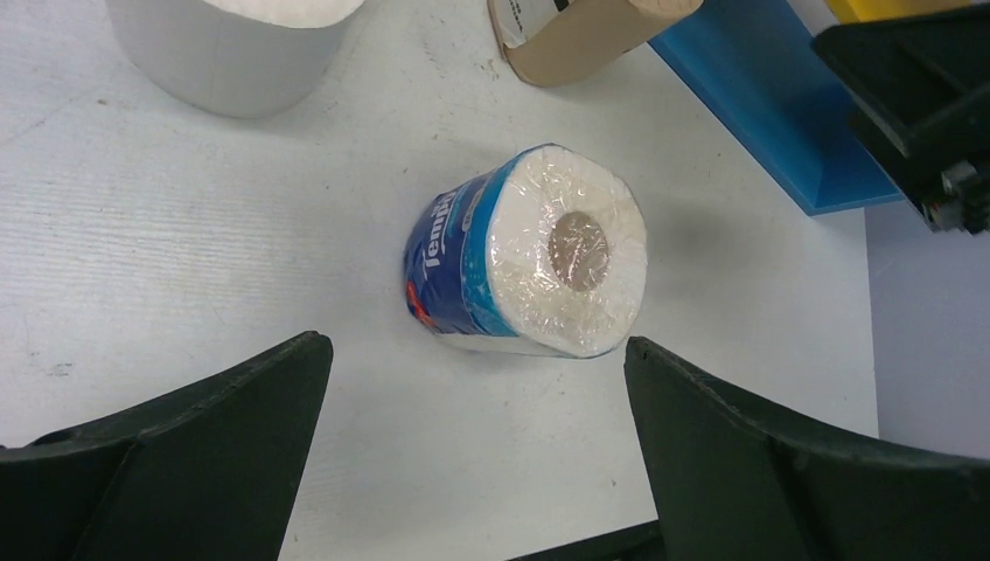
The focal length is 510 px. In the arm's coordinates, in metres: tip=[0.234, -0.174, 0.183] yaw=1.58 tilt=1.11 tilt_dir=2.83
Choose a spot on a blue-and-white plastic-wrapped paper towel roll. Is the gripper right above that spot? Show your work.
Blue-and-white plastic-wrapped paper towel roll: at (527, 244)
Going straight down, the gripper lands at: (324, 345)
Error right in the picture: about 0.062 m
Error up in the picture: about 0.047 m
Picture right, in the arm's axes = (cos(yaw), sin(yaw)) = (cos(1.58), sin(1.58)) = (-0.009, 1.000)
Picture up, in the arm's axes = (-sin(yaw), cos(yaw)) = (-1.000, -0.009)
Move = error right * picture right + error up * picture up = 0.062 * (-0.009, 1.000) + 0.047 * (-1.000, -0.009) = (-0.048, 0.062) m
New position = tip + move = (0.234, -0.174) + (-0.048, 0.062) = (0.186, -0.112) m
Distance to move = sqrt((-0.048)^2 + 0.062^2) = 0.078 m
Lined up (within 0.02 m)? 0.078 >= 0.02, so no
